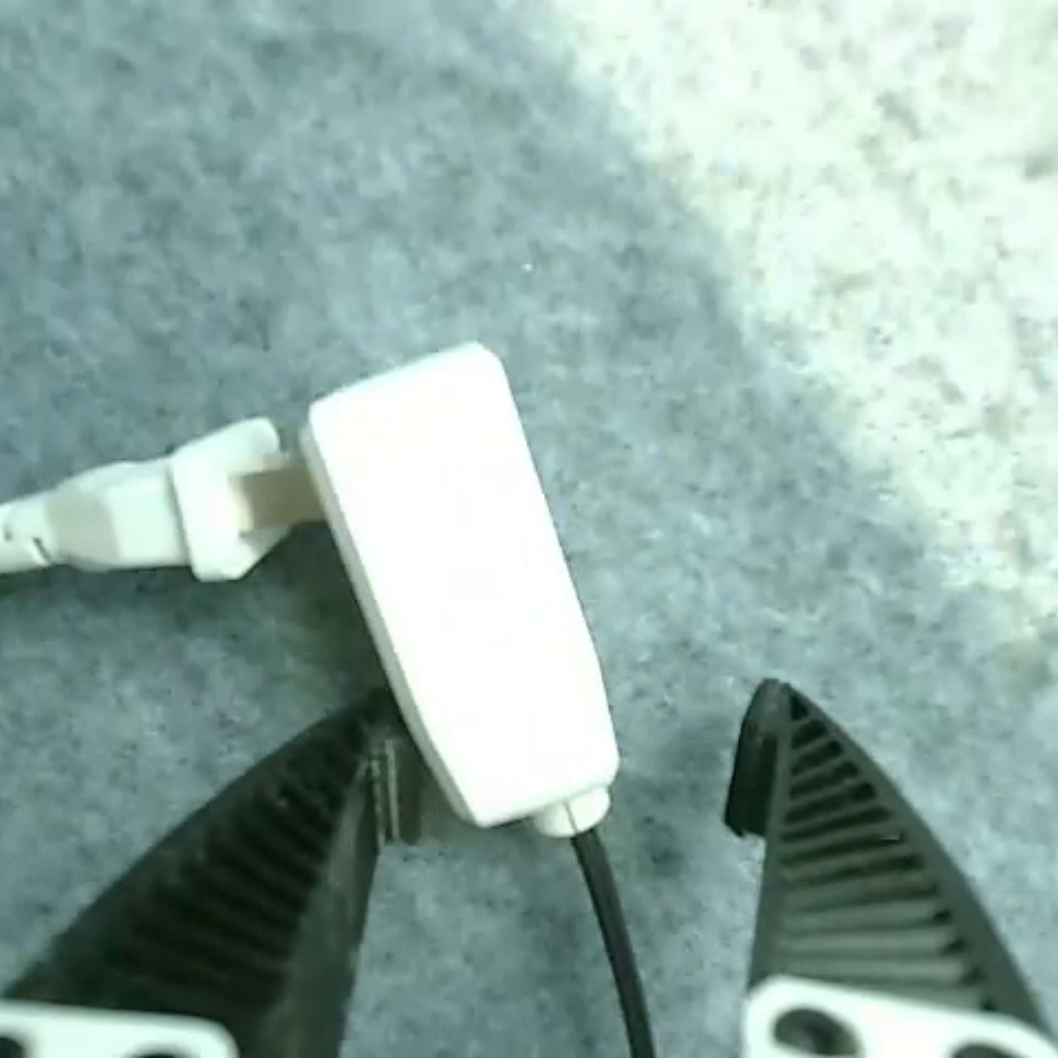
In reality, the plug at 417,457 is 21 mm wide.
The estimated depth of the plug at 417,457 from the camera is 98 mm.
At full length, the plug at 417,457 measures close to 54 mm.
